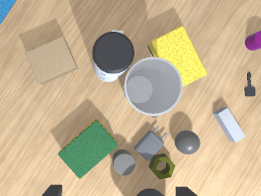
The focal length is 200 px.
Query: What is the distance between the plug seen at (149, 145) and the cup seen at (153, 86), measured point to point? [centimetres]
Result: A straight line from the plug seen at (149, 145) to the cup seen at (153, 86) would be 10.7 centimetres long.
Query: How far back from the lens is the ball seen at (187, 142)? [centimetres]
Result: The distance from the camera to the ball seen at (187, 142) is 36.4 centimetres.
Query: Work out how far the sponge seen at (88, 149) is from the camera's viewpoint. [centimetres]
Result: In camera coordinates, the sponge seen at (88, 149) has a depth of 34.1 centimetres.
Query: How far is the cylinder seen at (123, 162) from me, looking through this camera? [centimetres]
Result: The distance from the camera to the cylinder seen at (123, 162) is 35.7 centimetres.
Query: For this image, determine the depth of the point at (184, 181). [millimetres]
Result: The camera is separated from the point at (184, 181) by 406 millimetres.
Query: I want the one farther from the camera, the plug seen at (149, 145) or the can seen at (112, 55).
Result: Between the plug seen at (149, 145) and the can seen at (112, 55), the greater distance from the camera belongs to the plug.
